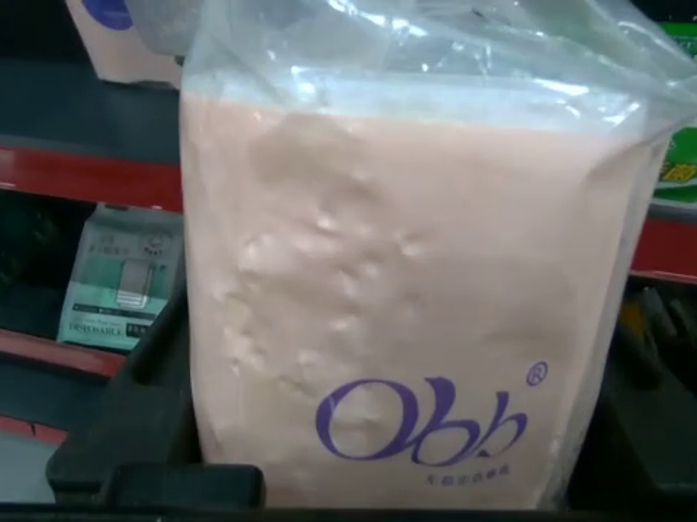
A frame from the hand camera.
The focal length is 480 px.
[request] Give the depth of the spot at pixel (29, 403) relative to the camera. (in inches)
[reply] 45.5 in
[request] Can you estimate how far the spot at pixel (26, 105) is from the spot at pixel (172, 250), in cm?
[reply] 32.7 cm
